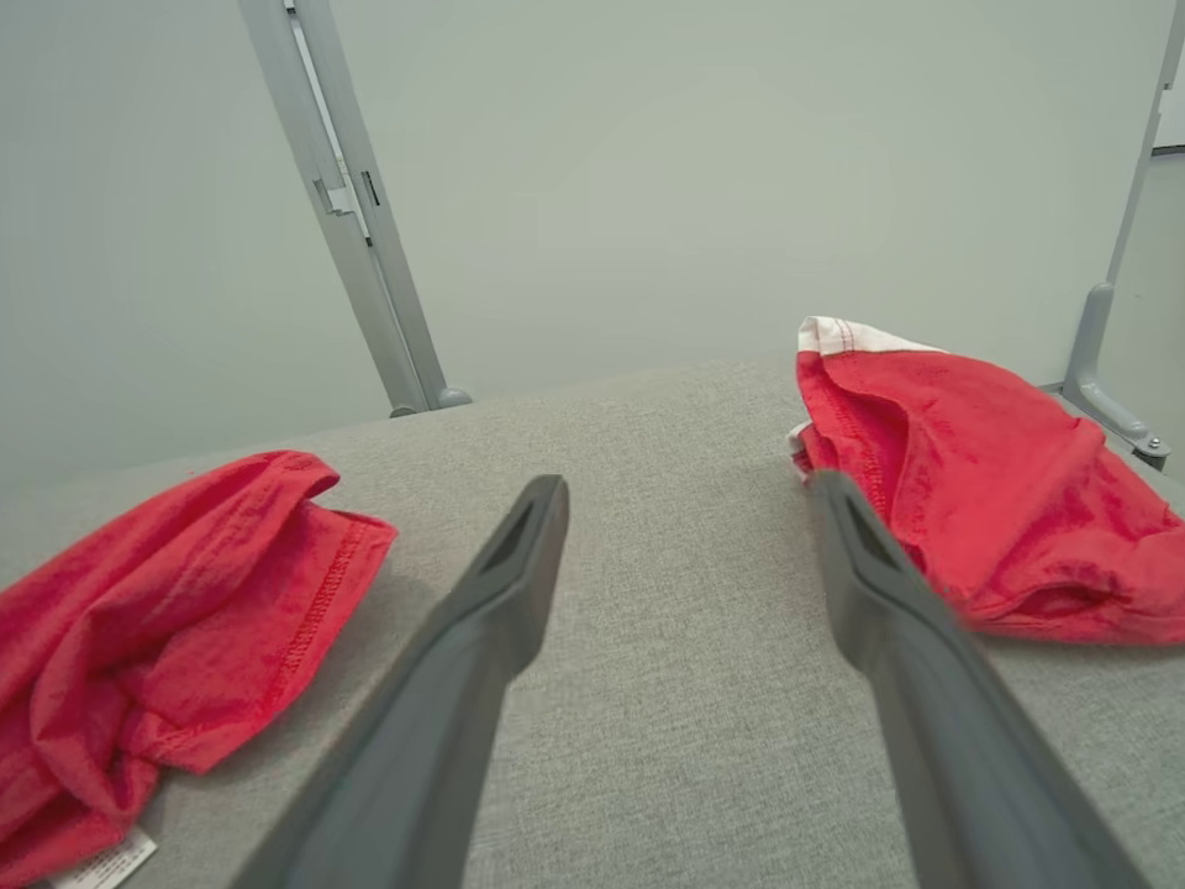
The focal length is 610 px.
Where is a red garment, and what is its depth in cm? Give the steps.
Position in the image: (1043, 538)
Edge pixels: (809, 318), (1160, 644)
Size in pixels = sqrt((1160 - 809)^2 + (644 - 318)^2) = 479 px
Physical size ≈ 18.7 cm
Distance = focal length * physical size / size in pixels = 610 * 18.7 / 479 = 23.8 cm
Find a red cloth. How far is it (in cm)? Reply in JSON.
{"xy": [121, 668], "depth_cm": 20.8}
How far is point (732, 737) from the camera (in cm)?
21.0
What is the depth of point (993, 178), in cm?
77.3
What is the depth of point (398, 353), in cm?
72.3
